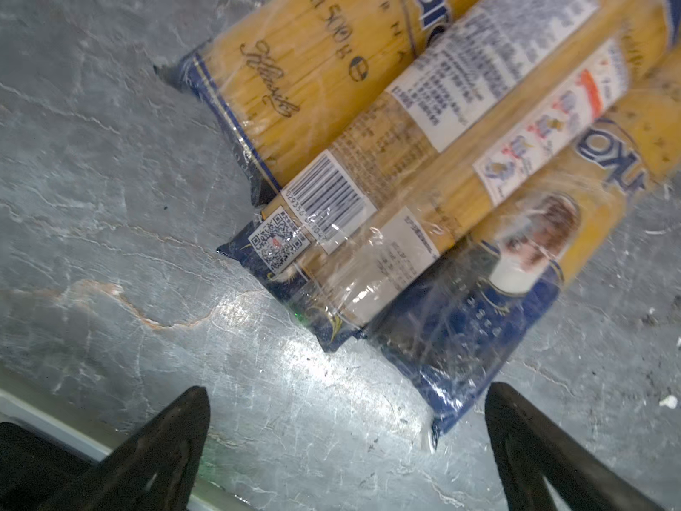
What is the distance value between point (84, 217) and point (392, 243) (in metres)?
0.16

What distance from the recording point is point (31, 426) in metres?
0.17

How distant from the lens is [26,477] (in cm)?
16.2

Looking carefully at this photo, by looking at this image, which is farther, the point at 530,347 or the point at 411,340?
the point at 530,347

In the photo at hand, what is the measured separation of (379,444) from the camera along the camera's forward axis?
179 millimetres

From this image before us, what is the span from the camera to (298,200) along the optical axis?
0.432 feet

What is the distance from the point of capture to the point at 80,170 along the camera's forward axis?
153 millimetres

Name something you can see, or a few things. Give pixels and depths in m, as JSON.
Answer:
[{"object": "lowest packet", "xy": [462, 337], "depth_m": 0.137}]

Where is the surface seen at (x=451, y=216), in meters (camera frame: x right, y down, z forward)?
(0.052, -0.017, 0.130)

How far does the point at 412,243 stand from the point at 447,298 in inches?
1.27

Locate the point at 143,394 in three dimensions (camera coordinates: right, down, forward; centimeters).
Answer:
(-11.1, 7.3, 16.8)

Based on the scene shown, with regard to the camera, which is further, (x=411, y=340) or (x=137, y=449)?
(x=411, y=340)

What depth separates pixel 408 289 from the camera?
0.14 metres

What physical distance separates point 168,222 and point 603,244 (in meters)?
0.26

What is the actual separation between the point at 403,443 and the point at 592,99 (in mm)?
198

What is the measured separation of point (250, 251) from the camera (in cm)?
13.7

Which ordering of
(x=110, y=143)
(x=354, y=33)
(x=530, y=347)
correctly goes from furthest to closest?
1. (x=530, y=347)
2. (x=110, y=143)
3. (x=354, y=33)

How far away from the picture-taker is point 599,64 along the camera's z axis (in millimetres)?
119
